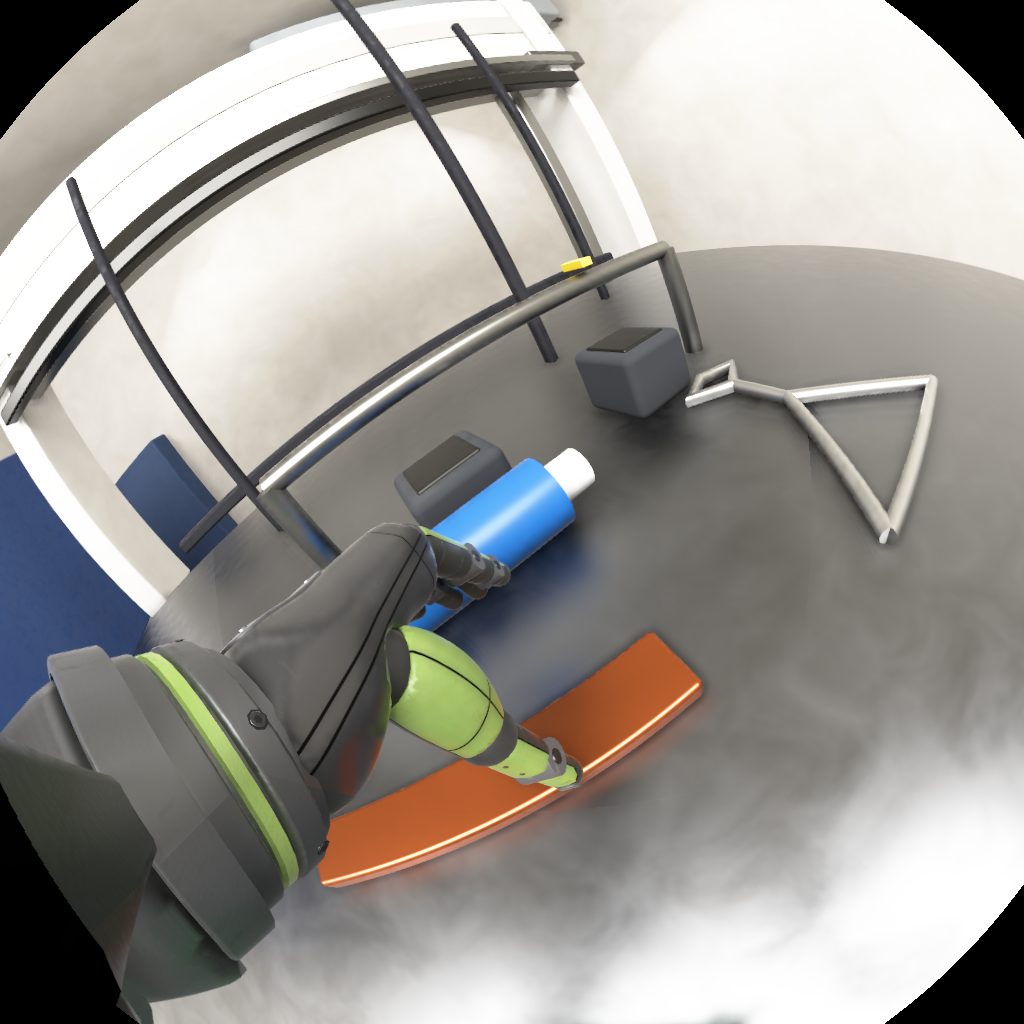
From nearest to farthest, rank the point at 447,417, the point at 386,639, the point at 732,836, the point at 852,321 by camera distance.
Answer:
the point at 386,639, the point at 732,836, the point at 852,321, the point at 447,417

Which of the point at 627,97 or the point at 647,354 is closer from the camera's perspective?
the point at 647,354

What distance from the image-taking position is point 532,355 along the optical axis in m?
0.799

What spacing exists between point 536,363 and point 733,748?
732 mm

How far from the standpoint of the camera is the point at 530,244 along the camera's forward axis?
3.208 metres

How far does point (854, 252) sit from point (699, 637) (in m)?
1.271

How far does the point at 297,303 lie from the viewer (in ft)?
8.262

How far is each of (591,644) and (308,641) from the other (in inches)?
8.04

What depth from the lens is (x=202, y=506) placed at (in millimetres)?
2429

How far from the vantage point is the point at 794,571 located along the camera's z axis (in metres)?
0.201

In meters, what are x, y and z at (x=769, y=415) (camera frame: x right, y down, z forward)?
(0.261, -0.098, 0.318)

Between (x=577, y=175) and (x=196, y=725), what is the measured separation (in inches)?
74.38

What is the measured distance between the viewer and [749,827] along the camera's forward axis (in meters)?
0.112

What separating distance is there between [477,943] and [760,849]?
155 millimetres

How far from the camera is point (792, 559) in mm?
207

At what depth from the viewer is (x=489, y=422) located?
0.602 meters

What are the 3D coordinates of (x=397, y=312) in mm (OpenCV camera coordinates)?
(-1013, -1764, 2956)

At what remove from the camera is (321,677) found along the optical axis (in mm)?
66

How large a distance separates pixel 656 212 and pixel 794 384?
362.8 cm

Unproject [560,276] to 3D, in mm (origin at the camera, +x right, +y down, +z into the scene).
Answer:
(156, -757, 1060)

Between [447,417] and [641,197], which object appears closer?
[447,417]

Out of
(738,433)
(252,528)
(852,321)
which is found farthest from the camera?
(252,528)

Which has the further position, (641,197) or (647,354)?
(641,197)
